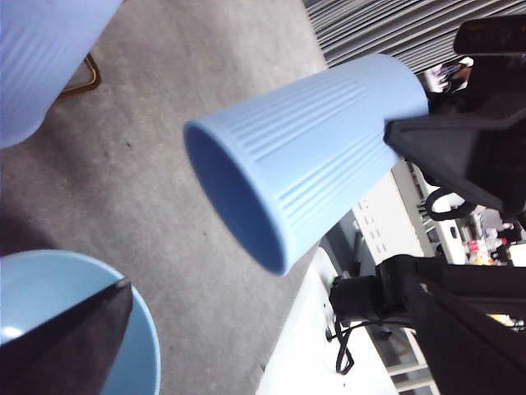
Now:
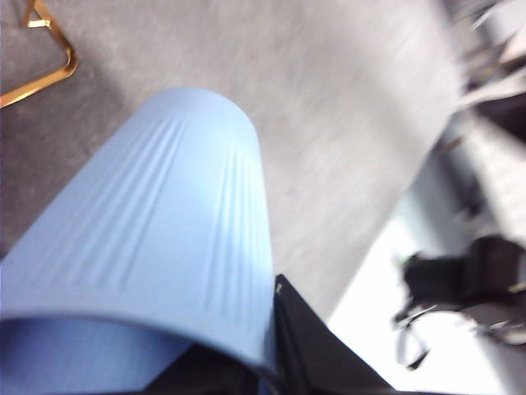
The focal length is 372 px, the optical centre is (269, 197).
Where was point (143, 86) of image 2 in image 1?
[147, 109]
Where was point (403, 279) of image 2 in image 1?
[331, 297]
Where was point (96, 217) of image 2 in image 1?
[289, 130]
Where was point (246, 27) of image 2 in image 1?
[215, 78]
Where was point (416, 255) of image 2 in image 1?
[339, 277]
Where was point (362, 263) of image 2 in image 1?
[302, 280]
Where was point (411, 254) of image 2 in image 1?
[334, 276]
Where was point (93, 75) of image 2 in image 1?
[111, 93]
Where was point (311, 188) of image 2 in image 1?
hidden
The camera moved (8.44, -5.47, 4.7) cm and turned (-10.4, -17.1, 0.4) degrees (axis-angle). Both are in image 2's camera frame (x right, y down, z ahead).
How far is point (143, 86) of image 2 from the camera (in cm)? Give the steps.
Match in image 1: (147, 109)
Lens distortion: small
With the camera's turn undone = (147, 109) rotated by (10.4, 17.1, -0.4) degrees = (258, 41)
Parallax in x = 258 - 143 = 115 px
Pixels from centre = 258 - 269 = -11 px
Depth = (focal length * move right - pixels from centre * move ahead) / parallax = (372 * 8.44 - (-11) * 4.7) / 115 = (3139.68 - (-51.7)) / 115 = 3191.38 / 115 = 27.8 cm
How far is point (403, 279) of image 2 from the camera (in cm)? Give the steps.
Match in image 1: (331, 297)
Lens distortion: small
With the camera's turn undone = (331, 297) rotated by (10.4, 17.1, -0.4) degrees = (451, 232)
Parallax in x = 451 - 403 = 48 px
Pixels from centre = 451 - 269 = 182 px
Depth = (focal length * move right - pixels from centre * move ahead) / parallax = (372 * 8.44 - 182 * 4.7) / 48 = (3139.68 - 855.4) / 48 = 2284.28 / 48 = 47.6 cm
